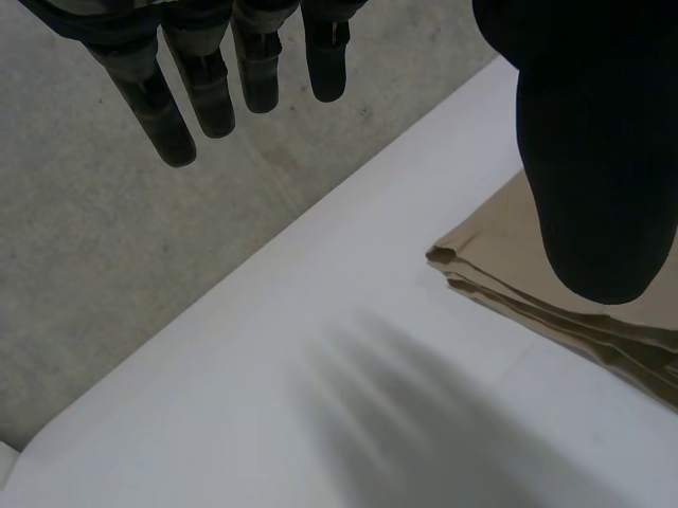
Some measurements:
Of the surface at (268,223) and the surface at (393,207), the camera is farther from the surface at (268,223).
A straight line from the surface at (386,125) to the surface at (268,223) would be 28.8 cm long.
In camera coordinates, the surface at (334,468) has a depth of 35.0 cm.
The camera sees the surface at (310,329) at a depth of 50.3 cm.
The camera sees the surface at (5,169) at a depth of 55.8 cm.
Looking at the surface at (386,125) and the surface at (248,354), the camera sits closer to the surface at (248,354).
